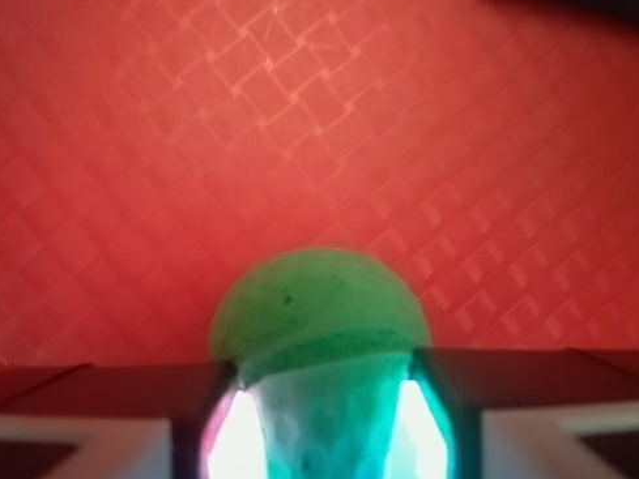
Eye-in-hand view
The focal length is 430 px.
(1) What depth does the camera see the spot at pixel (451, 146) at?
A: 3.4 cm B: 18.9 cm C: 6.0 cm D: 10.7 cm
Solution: D
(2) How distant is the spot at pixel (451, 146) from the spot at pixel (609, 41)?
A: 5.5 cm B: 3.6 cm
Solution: A
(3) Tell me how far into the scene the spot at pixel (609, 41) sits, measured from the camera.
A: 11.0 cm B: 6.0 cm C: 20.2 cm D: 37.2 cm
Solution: A
